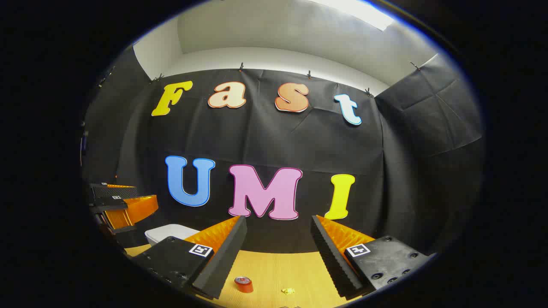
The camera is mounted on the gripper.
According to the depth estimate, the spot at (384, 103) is 86 centimetres from the camera.
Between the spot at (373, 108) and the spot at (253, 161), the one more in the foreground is the spot at (253, 161).
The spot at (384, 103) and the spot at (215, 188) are 152 centimetres apart.
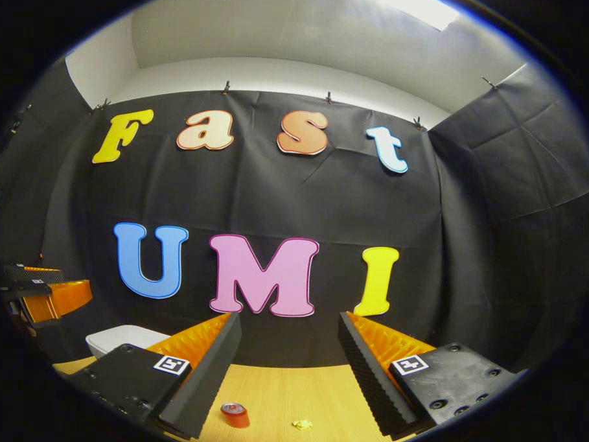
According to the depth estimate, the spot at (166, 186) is 63 centimetres from the camera.
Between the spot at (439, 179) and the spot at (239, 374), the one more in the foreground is the spot at (239, 374).
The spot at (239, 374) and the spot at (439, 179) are 141 centimetres apart.
